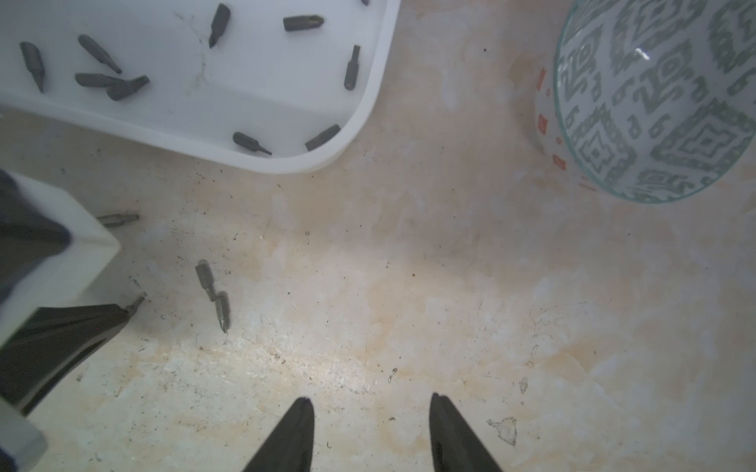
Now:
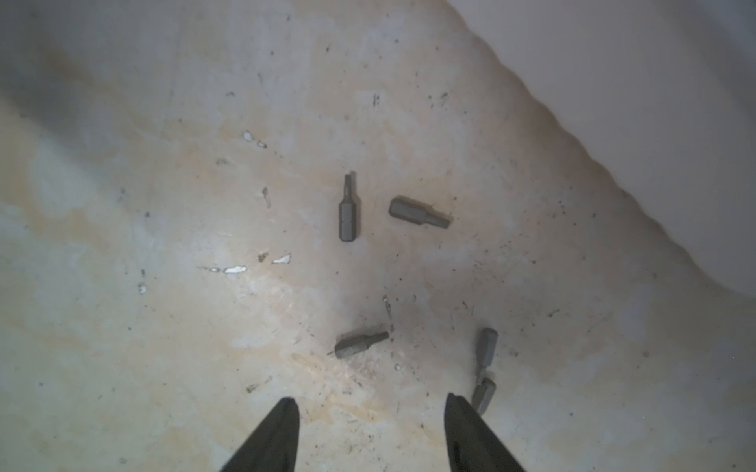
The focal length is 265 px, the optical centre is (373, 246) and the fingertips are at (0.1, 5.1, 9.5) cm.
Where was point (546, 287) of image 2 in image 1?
[221, 223]
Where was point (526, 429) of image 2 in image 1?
[267, 317]
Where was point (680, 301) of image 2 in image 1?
[303, 192]
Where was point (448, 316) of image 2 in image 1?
[174, 269]
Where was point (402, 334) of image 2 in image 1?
[154, 294]
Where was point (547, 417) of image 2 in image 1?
[275, 302]
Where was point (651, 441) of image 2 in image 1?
[350, 285]
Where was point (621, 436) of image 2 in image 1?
[329, 290]
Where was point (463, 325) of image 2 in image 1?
[187, 271]
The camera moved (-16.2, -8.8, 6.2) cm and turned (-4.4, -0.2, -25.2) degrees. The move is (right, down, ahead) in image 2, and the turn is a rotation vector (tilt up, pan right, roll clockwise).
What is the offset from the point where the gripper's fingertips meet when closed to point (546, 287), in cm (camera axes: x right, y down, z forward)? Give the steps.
In image 1: (221, 223)
Lens distortion: small
Corrected for the turn = (221, 223) rotated by (4.4, 0.2, 25.2) degrees = (248, 139)
Shift in x = 248 - 546 = -298 px
Pixels from centre = 248 - 373 = -125 px
Depth = (focal length · move right - pixels from centre · move ahead) / shift = (265 · (-16.2) - (-125) · 6.2) / (-298) = (-4293 - (-775)) / (-298) = -3518 / (-298) = 11.8 cm
Right of the camera = (x - centre x) · depth / focal length = (546 - 373) · 11.8 / 265 = 7.7 cm
Down from the camera = (y - centre y) · depth / focal length = (287 - 246) · 11.8 / 265 = 1.8 cm
From the fingertips = (right, down, depth) - fingertips = (7.7, 1.8, 11.8) - (0.1, 5.1, 9.5) = (7.6, -3.3, 2.3) cm
Between the fingers? no
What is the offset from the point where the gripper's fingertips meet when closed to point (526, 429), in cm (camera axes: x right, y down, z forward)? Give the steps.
In image 1: (267, 317)
Lens distortion: small
Corrected for the turn = (267, 317) rotated by (4.4, 0.2, 25.2) degrees = (254, 245)
Shift in x = 254 - 526 = -272 px
Pixels from centre = 254 - 373 = -119 px
Depth = (focal length · move right - pixels from centre · move ahead) / shift = (265 · (-16.2) - (-119) · 6.2) / (-272) = (-4293 - (-737.8)) / (-272) = -3555.2 / (-272) = 13.1 cm
Right of the camera ≈ 7.6 cm
Down from the camera ≈ 8.4 cm
From the fingertips = (right, down, depth) - fingertips = (7.6, 8.4, 13.1) - (0.1, 5.1, 9.5) = (7.5, 3.3, 3.6) cm
Between the fingers? no
